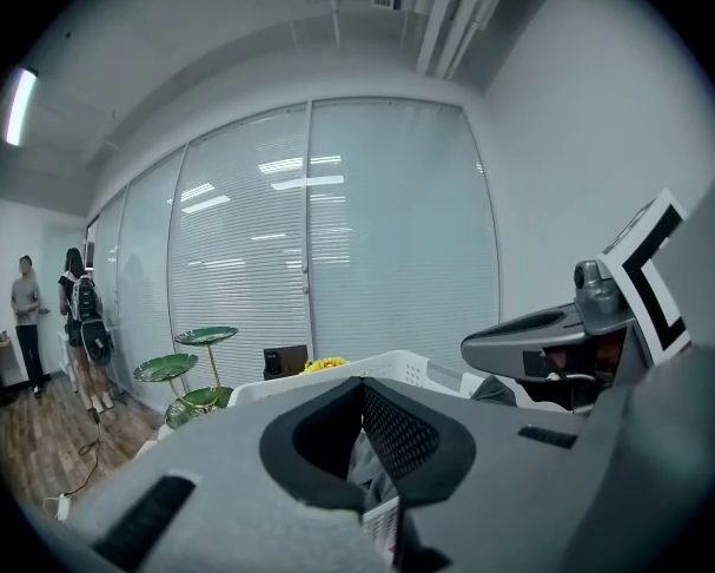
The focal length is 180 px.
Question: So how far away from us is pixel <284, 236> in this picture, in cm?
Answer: 88.6 centimeters.

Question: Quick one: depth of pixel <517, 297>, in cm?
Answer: 85.3 centimeters.

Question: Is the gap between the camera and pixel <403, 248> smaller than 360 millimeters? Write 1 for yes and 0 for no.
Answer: 0

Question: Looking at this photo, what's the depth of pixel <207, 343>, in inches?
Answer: 13.5 inches.

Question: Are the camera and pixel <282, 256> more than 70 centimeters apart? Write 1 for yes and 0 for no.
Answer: 1

